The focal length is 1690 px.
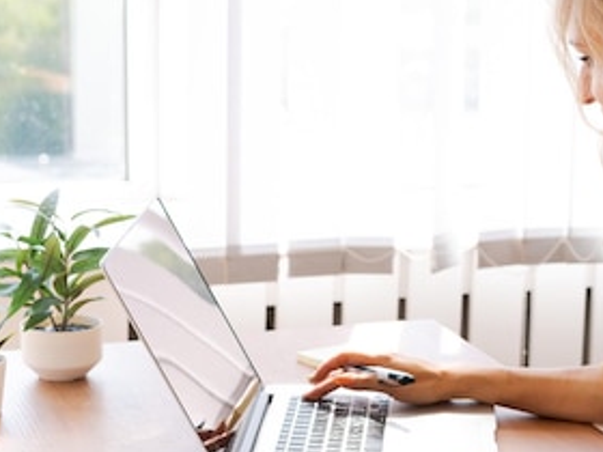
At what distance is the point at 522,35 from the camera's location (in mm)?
2807

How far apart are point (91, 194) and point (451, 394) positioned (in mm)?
1062

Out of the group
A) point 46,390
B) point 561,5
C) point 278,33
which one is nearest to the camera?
point 561,5

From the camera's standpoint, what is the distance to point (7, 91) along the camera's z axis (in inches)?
111

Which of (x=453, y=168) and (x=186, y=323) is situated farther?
(x=453, y=168)

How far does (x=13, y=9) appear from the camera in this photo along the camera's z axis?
279 centimetres

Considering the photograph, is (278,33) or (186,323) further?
(278,33)

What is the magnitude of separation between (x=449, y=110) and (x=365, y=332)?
1.97ft

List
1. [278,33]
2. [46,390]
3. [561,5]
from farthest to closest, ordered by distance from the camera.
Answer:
1. [278,33]
2. [46,390]
3. [561,5]

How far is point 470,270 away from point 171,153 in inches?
22.1

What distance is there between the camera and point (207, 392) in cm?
177

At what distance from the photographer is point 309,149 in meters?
2.72

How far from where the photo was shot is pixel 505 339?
9.60 ft

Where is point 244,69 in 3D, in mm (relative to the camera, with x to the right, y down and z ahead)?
(-89, -246, 2676)

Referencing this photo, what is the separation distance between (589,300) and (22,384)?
126 centimetres

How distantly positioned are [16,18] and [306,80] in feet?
1.61

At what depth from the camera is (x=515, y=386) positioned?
1.94m

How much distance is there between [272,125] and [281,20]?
0.55 feet

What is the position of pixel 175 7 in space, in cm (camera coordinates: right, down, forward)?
(-19, -34, 264)

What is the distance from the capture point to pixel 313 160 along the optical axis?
107 inches

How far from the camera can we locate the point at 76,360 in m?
2.05

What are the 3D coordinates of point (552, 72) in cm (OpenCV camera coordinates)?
(42, -26, 282)

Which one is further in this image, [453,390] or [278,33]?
[278,33]
